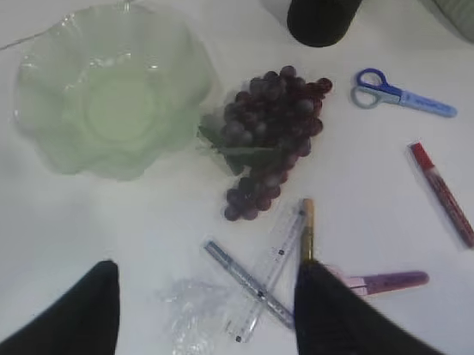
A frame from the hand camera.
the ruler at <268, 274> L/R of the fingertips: Right.
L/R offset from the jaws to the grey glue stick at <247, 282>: Right: 4.7 cm.
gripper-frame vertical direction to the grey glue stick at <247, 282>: Down.
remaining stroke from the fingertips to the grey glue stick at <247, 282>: 28.6 cm.
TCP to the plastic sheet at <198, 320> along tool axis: 27.0 cm.
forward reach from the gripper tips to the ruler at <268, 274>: 29.5 cm.
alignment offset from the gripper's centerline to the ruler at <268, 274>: Right: 7.1 cm, then down: 19.4 cm.
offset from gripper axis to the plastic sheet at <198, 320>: Left: 0.6 cm, then down: 23.5 cm.
